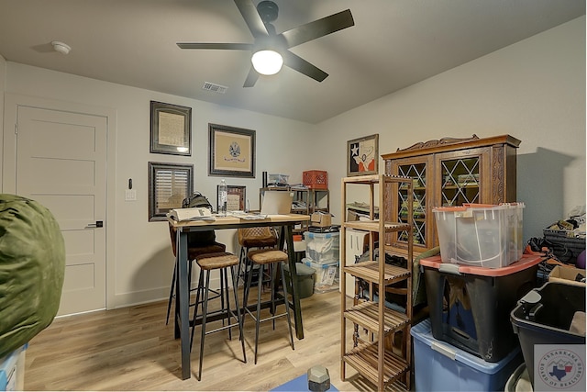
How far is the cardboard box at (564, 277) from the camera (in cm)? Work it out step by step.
Opposite edges: (549, 273), (585, 279)
Actual size ≈ 20.9 cm
Size in the image = √((585 − 549)² + (279 − 273)²) = 36 px
Focal length ≈ 250 px
Depth = focal length × actual size ÷ size in the image = 250 × 20.9 ÷ 36 = 145.1 cm
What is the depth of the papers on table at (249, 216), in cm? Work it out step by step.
Opposite edges: (226, 213), (265, 218)
Actual size ≈ 31.5 cm
Size in the image = √((265 − 226)² + (218 − 213)²) = 39 px
Depth = focal length × actual size ÷ size in the image = 250 × 31.5 ÷ 39 = 201.9 cm
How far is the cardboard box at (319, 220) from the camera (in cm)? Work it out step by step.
Opposite edges: (310, 219), (331, 219)
Actual size ≈ 31.6 cm
Size in the image = 331 − 310 = 21 px
Depth = focal length × actual size ÷ size in the image = 250 × 31.6 ÷ 21 = 376.2 cm
